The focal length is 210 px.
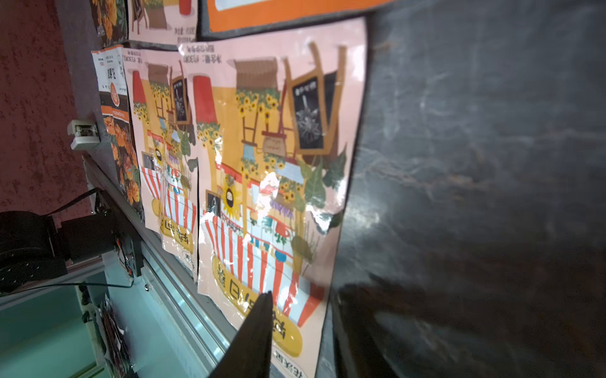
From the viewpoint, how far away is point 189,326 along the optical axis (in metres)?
0.237

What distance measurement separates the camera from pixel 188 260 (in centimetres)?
20.4

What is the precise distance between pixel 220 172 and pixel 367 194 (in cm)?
9.7

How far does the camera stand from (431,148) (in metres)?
0.064

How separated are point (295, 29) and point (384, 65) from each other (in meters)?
0.041

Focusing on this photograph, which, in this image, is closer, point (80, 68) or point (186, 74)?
point (186, 74)

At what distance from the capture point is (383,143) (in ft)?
0.238

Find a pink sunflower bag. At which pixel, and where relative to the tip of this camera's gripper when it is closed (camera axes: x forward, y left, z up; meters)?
(272, 163), offset (0.011, 0.014, 0.061)

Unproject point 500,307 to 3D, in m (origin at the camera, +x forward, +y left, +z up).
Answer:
(0.061, -0.058, -0.033)

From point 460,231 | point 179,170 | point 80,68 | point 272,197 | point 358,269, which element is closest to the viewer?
point 460,231

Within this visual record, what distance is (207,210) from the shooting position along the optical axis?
15.8 cm

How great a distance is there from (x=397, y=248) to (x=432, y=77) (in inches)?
2.07

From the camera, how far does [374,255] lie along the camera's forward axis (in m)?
0.082

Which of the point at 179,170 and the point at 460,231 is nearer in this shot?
the point at 460,231

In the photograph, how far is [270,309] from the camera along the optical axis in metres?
0.092

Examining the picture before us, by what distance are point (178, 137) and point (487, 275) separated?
0.615ft

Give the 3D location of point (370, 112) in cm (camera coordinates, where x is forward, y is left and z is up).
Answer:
(7.3, -2.5, 2.3)

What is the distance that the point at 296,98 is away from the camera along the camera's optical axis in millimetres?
90
